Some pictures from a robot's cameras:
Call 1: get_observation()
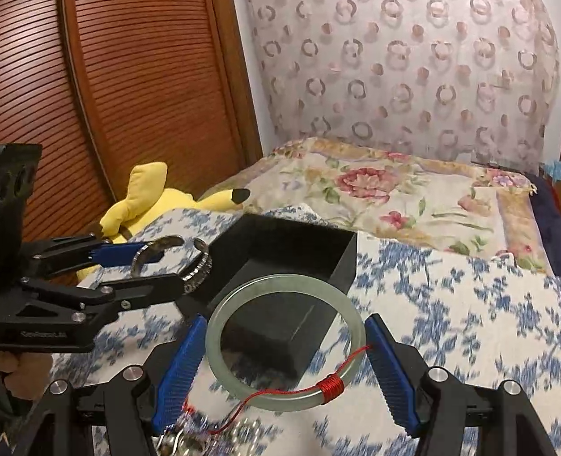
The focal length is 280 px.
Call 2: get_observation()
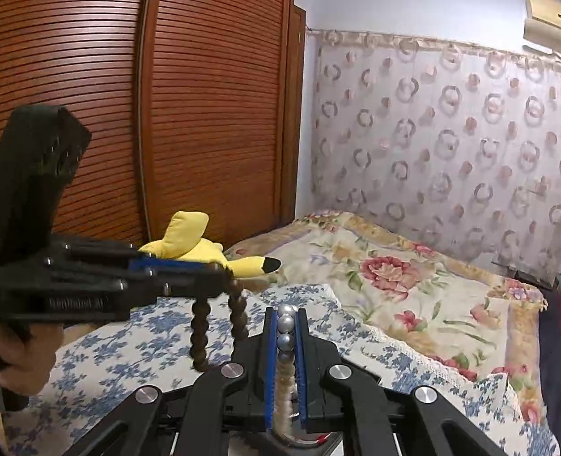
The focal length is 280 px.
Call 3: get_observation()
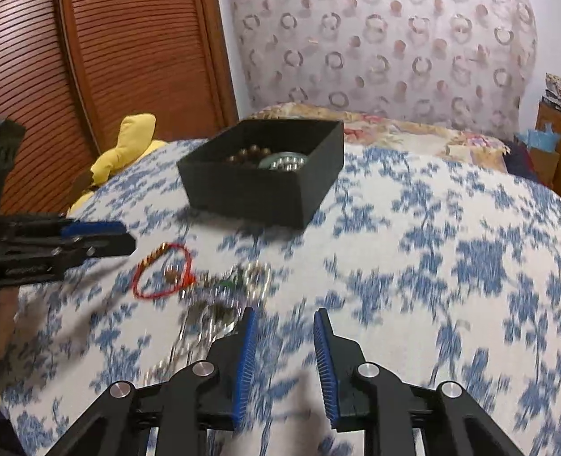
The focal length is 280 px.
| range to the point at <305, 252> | 0.21 m |
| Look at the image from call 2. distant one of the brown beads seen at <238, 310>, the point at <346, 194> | the point at <346, 194> |
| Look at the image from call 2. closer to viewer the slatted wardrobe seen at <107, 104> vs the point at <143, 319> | the point at <143, 319> |
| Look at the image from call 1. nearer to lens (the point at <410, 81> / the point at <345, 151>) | the point at <345, 151> |
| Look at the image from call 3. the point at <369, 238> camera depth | 0.21 m |
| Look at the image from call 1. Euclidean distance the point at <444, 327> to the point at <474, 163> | 1.98 m |
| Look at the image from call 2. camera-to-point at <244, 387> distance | 0.07 m |
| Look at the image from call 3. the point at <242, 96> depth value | 2.20 m |
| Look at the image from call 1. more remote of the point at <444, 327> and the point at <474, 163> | the point at <474, 163> |
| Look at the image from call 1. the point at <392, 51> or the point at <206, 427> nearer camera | the point at <206, 427> |
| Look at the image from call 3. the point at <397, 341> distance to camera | 0.14 m |
